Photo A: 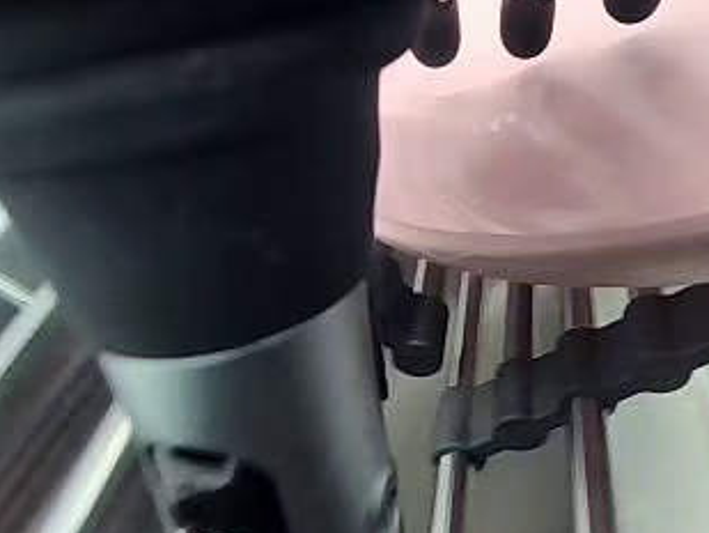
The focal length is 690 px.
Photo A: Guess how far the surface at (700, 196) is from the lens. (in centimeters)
12.6 cm

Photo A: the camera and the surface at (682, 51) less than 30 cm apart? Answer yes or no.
yes

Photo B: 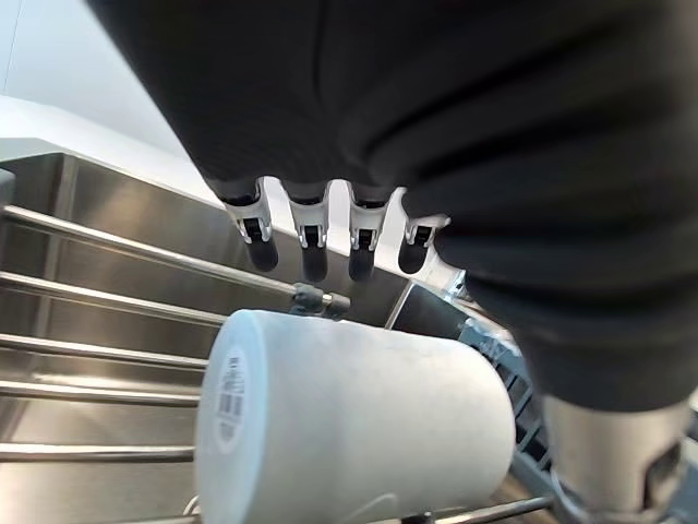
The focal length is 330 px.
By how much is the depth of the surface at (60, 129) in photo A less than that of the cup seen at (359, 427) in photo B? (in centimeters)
4.8 cm

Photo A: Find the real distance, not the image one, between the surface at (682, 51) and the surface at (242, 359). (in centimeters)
14.9 cm

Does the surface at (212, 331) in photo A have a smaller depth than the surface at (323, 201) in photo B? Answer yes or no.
yes

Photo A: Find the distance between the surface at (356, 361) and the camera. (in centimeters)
7.1 cm

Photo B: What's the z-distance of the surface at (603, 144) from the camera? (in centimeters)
4.8 cm

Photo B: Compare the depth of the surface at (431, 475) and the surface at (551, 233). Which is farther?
the surface at (431, 475)

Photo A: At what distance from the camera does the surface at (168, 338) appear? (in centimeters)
6.4 cm

